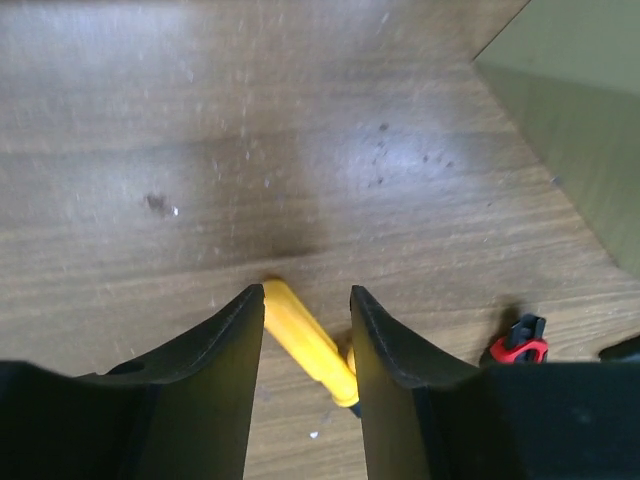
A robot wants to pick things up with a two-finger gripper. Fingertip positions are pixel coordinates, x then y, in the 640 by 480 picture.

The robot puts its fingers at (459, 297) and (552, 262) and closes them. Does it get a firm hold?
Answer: No

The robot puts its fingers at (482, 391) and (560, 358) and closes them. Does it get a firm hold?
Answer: No

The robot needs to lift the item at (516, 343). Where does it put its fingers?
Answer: [[512, 291], [519, 358]]

